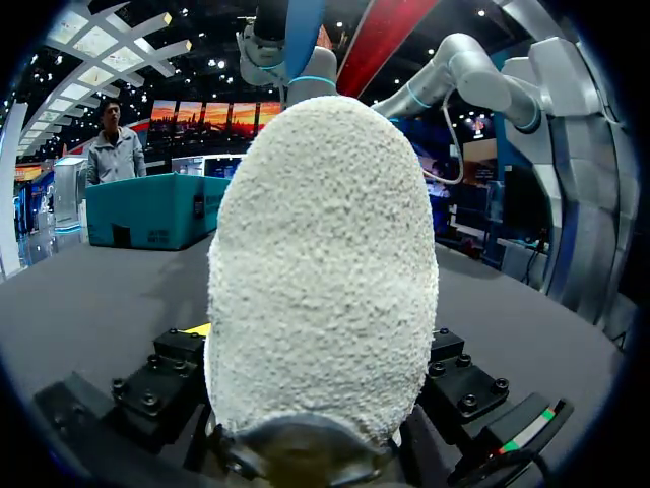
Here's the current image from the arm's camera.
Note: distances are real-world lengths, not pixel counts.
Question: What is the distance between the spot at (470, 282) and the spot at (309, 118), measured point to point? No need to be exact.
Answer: around 13 inches

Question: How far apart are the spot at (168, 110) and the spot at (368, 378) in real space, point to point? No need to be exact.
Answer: around 257 inches

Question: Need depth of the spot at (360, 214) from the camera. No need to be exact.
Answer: around 2 inches

